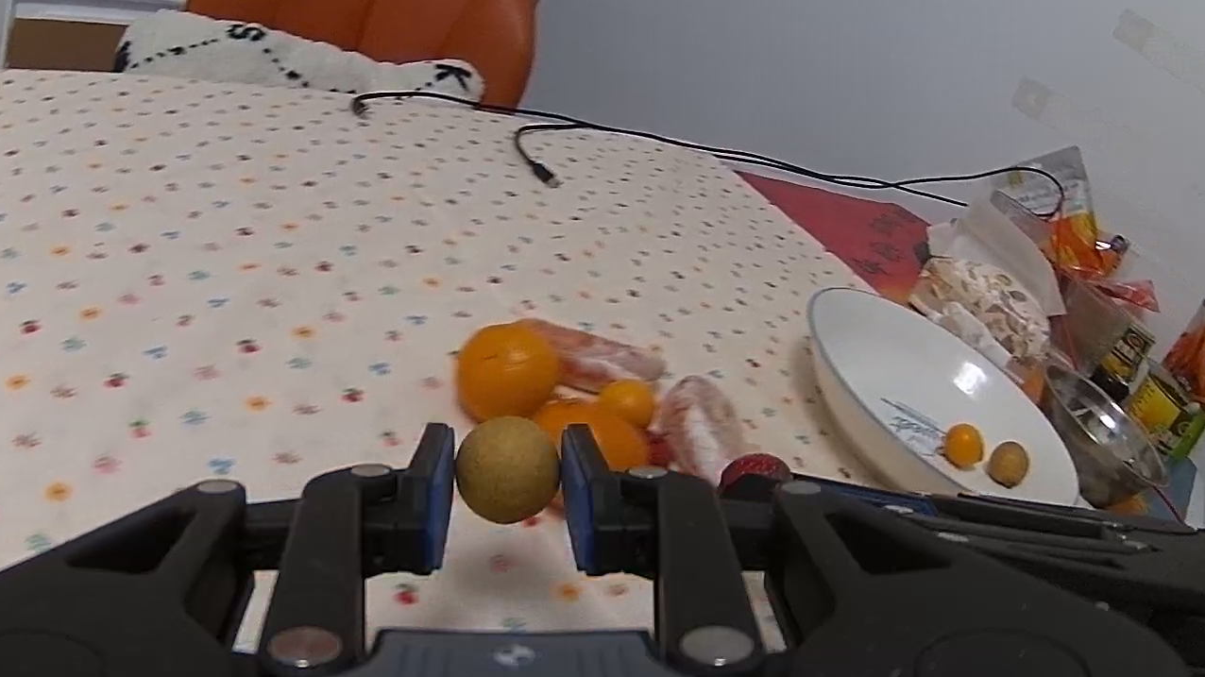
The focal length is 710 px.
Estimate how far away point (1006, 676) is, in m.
0.045
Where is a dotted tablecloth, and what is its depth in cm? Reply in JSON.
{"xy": [142, 259], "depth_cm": 27.7}
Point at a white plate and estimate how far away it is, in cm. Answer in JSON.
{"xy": [878, 363], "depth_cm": 40.3}
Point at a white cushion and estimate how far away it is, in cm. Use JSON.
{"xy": [293, 56], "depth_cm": 80.9}
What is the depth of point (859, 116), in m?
1.057
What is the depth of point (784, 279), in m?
0.504
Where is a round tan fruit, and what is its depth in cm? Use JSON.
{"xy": [507, 471], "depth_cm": 14.1}
